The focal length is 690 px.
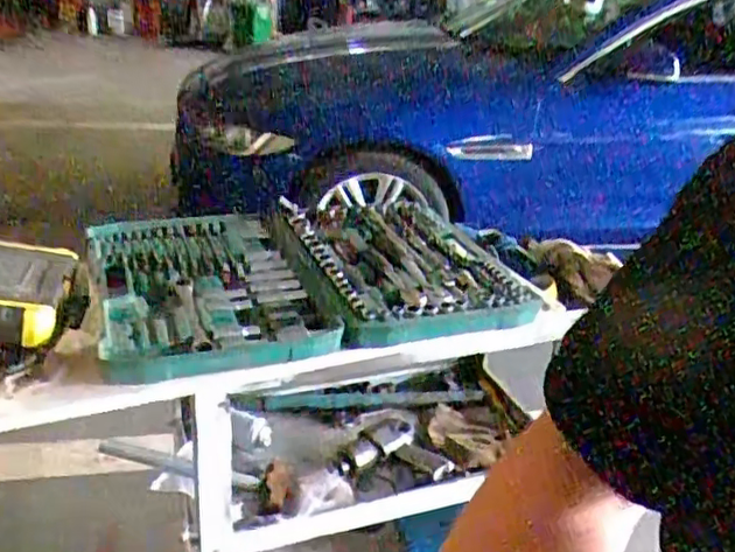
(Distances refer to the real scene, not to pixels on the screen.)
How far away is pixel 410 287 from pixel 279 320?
21.9cm

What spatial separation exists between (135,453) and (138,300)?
38.1 cm

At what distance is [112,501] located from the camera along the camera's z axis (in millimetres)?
1934

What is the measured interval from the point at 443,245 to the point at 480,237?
14.0 cm

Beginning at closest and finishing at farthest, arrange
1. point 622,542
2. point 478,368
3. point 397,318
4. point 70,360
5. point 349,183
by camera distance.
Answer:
1. point 622,542
2. point 70,360
3. point 397,318
4. point 478,368
5. point 349,183

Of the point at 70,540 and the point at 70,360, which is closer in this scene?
the point at 70,360

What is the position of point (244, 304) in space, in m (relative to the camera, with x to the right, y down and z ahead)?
(-0.185, 0.042, 1.039)

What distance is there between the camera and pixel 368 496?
4.042 ft

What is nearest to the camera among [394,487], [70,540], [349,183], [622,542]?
[622,542]

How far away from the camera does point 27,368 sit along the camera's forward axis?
2.801 feet

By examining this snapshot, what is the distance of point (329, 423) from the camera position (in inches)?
56.29

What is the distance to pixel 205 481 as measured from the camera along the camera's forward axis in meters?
1.187

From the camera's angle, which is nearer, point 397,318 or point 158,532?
point 397,318

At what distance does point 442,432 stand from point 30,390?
0.851 m

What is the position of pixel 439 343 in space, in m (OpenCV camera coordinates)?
(0.108, 0.102, 1.042)

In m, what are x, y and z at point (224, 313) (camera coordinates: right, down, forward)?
(-0.214, 0.056, 1.032)

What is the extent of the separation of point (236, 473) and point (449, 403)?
1.715ft

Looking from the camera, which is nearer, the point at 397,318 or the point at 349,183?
the point at 397,318

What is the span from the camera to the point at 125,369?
2.860 feet

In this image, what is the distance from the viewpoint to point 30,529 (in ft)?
6.177

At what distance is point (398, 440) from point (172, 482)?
0.425 meters

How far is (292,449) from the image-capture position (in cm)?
135.3

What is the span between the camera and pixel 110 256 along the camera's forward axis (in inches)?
48.96
